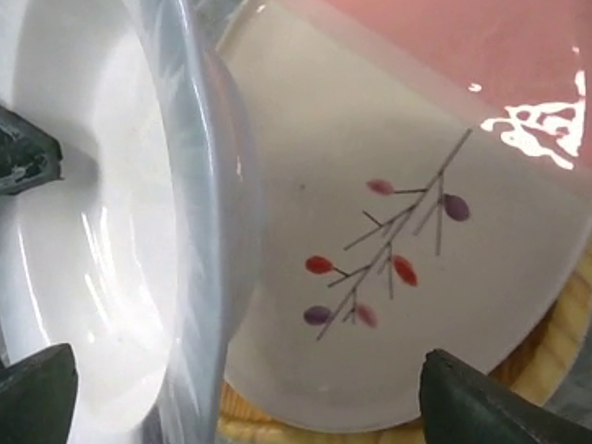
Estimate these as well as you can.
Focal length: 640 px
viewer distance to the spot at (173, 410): 122 millimeters
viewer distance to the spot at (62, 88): 206 millimeters
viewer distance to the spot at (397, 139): 234 millimeters
